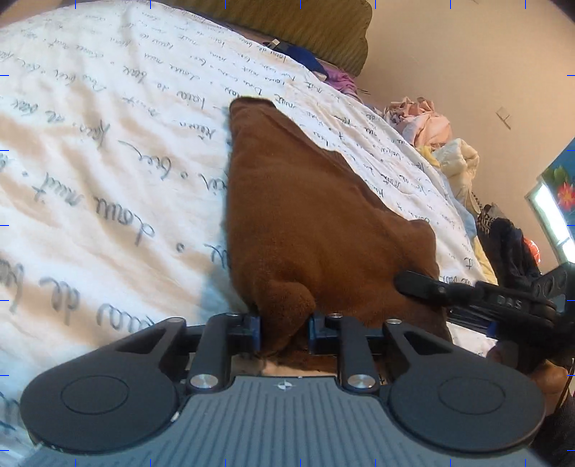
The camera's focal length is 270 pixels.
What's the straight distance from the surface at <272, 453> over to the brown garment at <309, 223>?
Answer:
151mm
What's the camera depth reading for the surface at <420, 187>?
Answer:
527mm
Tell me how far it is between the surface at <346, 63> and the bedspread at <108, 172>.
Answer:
2116mm
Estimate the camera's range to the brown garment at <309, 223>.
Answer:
180mm
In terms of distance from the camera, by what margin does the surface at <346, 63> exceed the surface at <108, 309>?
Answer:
1579mm
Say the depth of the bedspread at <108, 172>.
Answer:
147mm
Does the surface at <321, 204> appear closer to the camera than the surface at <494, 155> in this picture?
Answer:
yes
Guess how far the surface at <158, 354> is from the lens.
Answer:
70mm
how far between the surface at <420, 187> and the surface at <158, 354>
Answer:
589mm
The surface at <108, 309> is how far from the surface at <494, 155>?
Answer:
2303mm
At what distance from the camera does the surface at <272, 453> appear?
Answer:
40mm
